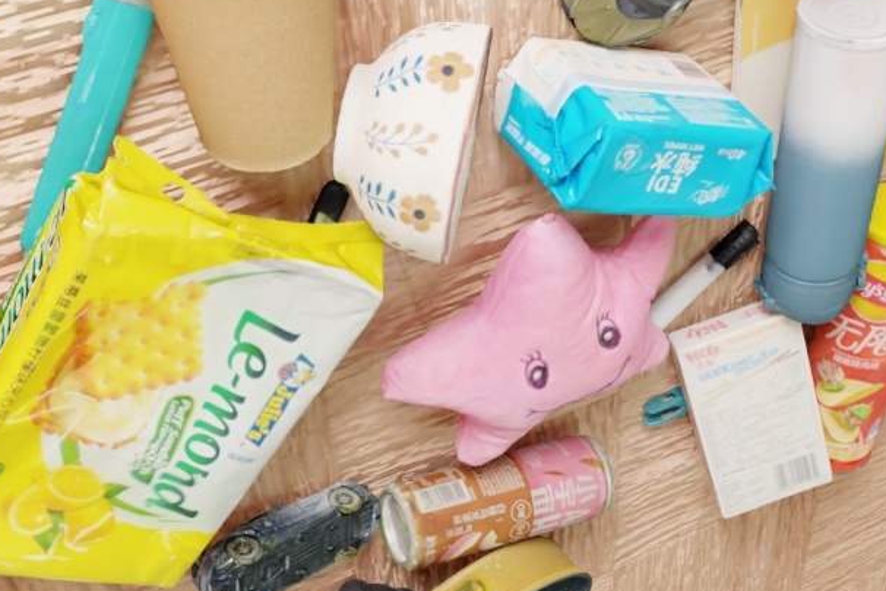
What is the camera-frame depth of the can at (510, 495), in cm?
86.5
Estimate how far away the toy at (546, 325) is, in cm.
76.7
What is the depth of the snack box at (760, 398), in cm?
92.5
